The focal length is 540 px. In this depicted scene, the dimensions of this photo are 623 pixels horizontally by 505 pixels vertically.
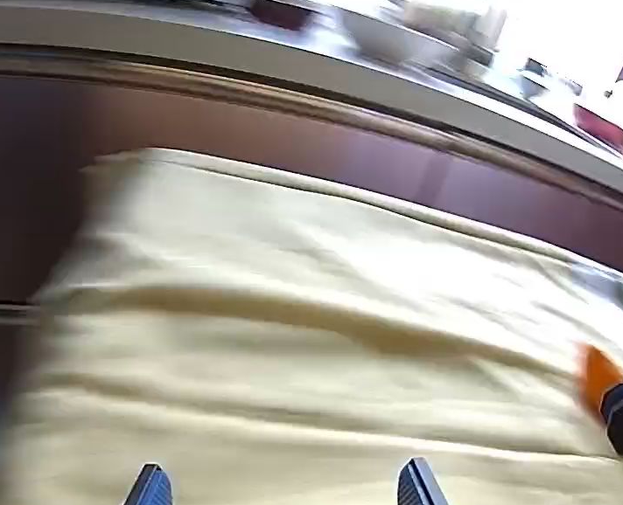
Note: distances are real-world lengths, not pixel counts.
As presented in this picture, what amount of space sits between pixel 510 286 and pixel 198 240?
0.238m

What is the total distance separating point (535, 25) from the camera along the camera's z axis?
1.403 metres

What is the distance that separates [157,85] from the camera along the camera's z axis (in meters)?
0.528

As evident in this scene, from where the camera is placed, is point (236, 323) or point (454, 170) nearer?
point (236, 323)

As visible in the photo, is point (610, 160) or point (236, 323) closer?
point (236, 323)

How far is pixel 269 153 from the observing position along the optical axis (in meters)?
0.612

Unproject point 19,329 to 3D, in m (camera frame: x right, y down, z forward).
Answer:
(-0.372, 0.088, 0.611)

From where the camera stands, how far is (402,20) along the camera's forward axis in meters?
1.086

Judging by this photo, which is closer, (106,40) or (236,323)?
(236,323)

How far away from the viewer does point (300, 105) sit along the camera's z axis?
0.592 metres

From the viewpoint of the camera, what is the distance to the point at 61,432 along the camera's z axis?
0.160m

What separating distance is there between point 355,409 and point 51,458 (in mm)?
124

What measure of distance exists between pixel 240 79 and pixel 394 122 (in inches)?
7.77

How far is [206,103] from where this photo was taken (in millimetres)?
555

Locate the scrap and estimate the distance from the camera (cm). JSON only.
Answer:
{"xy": [598, 371], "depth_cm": 28.7}

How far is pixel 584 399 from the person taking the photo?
289mm

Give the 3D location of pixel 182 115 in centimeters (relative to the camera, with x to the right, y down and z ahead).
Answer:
(-13.5, -14.9, 55.4)

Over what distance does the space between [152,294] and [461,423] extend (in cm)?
15.4
